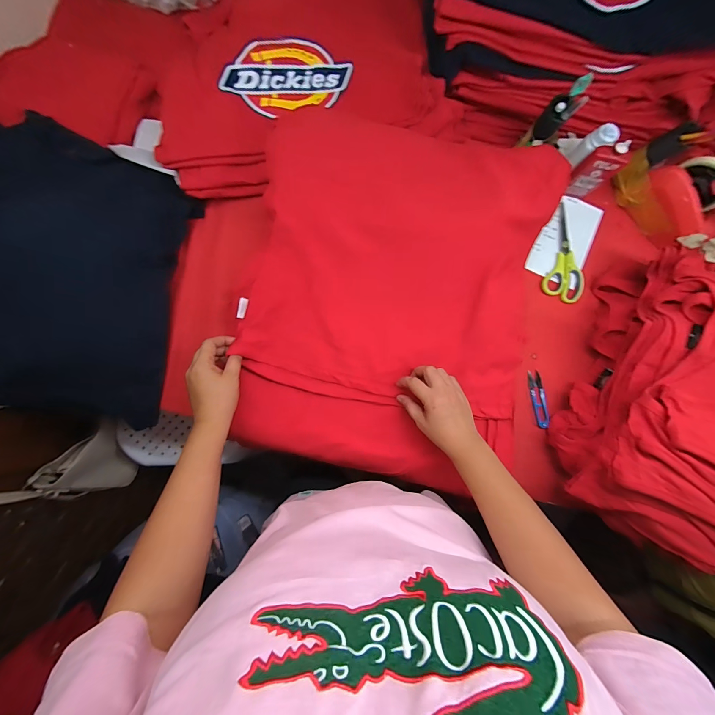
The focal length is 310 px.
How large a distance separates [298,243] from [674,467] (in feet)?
2.148

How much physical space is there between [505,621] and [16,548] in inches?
38.83

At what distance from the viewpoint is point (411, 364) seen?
1.770ft

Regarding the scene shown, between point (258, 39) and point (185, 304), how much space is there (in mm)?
489

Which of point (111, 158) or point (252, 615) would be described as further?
point (111, 158)

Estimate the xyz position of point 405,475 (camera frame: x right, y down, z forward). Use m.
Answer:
(0.085, 0.209, 0.544)

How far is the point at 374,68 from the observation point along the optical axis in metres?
0.561

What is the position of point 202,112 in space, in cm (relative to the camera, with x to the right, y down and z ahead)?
(-26.2, -41.3, 52.0)

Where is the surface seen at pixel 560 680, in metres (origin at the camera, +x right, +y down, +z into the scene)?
(0.123, 0.195, 0.186)

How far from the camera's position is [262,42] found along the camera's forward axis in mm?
549

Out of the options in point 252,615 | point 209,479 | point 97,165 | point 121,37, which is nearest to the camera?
point 252,615

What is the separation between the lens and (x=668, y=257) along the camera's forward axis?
492mm

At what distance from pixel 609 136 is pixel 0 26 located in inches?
44.95

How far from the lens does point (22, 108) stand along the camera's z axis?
520 millimetres

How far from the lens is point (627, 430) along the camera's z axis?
0.453m

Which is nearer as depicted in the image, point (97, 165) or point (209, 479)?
point (209, 479)

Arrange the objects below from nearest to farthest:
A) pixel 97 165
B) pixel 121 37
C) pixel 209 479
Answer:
pixel 209 479
pixel 97 165
pixel 121 37

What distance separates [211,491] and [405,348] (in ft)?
1.188

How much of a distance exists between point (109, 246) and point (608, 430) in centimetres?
87.1

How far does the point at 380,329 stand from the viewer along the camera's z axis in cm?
54.0

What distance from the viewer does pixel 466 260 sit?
517 mm

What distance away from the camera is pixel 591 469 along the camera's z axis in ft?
1.613

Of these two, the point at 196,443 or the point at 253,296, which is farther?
the point at 253,296
